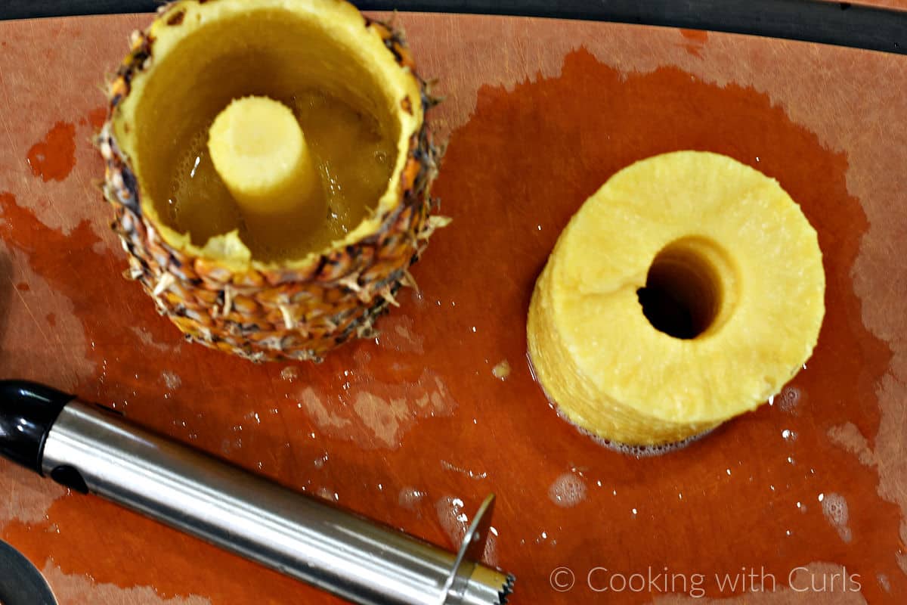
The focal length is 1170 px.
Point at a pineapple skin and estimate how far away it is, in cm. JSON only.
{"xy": [276, 293], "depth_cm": 38.2}
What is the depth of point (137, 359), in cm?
47.9
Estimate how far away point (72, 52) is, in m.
0.49
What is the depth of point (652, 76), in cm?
49.4
